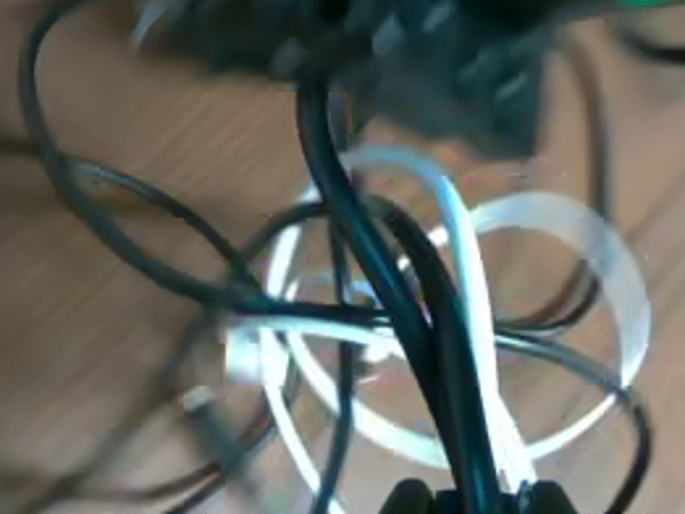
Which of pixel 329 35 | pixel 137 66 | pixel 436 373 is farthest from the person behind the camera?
pixel 137 66

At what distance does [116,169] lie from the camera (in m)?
0.275

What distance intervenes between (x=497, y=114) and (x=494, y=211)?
0.119 m

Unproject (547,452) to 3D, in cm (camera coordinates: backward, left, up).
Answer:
(-29.5, -7.2, -6.9)

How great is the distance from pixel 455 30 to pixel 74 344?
148 millimetres

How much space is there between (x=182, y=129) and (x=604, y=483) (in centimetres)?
19.0

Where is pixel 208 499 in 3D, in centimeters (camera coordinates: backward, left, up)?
(-26.2, 3.8, -7.1)

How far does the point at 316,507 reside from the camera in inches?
10.62

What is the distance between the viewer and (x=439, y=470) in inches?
11.11

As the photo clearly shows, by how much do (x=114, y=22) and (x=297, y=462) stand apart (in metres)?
0.151

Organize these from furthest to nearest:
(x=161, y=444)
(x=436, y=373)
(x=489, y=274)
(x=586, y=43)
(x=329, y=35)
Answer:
1. (x=586, y=43)
2. (x=489, y=274)
3. (x=161, y=444)
4. (x=329, y=35)
5. (x=436, y=373)

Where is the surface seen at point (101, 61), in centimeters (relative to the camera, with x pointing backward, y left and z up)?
(-28.1, 7.4, 6.2)

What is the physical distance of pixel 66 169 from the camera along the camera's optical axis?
0.271m

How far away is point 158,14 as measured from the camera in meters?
0.290

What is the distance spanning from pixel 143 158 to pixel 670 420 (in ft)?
0.693

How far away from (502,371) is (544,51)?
0.427 ft

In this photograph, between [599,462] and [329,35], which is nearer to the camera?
[329,35]

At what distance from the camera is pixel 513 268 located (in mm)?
308

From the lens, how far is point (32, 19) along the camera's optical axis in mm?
277

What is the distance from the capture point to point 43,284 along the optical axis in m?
0.262

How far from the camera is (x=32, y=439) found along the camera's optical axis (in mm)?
253

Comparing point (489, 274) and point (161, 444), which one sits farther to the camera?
point (489, 274)

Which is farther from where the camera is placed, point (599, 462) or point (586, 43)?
point (586, 43)
